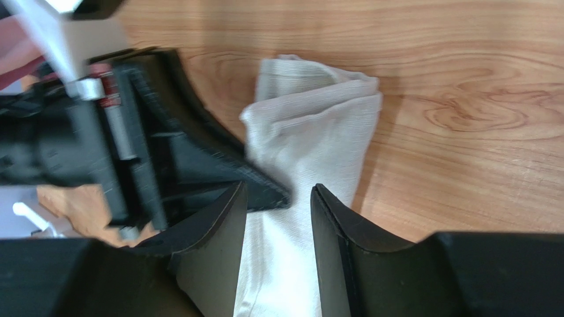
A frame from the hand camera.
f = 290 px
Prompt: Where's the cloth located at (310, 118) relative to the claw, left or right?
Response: right

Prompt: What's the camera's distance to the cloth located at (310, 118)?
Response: around 16.9 centimetres

